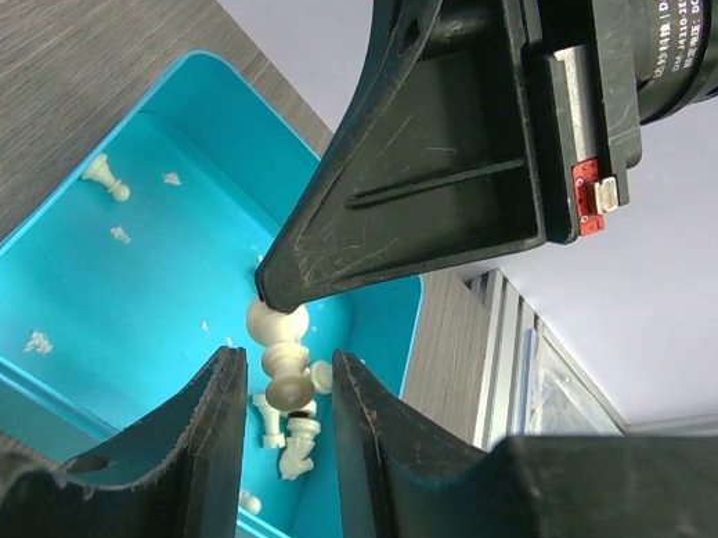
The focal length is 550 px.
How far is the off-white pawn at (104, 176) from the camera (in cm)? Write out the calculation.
Actual span: about 2.2 cm
Edge pixels: (91, 163), (126, 198)
Span in the image = sqrt((126 - 91)^2 + (198 - 163)^2) = 49 px
Distance = focal length * actual span / span in the image = 550 * 2.2 / 49 = 24.7 cm
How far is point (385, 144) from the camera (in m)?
0.149
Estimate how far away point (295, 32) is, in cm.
39.6
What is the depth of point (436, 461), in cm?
7.5
